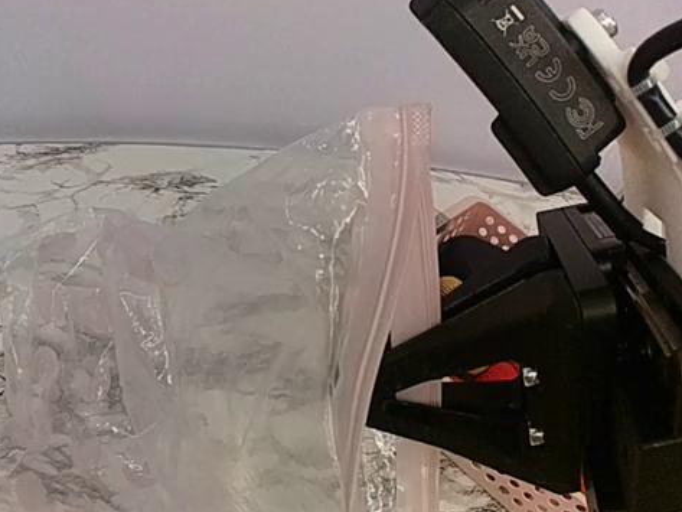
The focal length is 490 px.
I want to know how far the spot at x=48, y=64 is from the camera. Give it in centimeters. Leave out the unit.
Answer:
46.4
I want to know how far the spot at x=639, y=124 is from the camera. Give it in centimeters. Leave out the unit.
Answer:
9.0
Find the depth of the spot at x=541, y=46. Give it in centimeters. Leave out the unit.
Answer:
8.8
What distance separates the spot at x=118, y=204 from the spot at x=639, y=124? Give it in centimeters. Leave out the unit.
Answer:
47.2
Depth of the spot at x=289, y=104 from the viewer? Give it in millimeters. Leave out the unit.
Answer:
571
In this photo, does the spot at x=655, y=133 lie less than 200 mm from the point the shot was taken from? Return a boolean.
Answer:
True
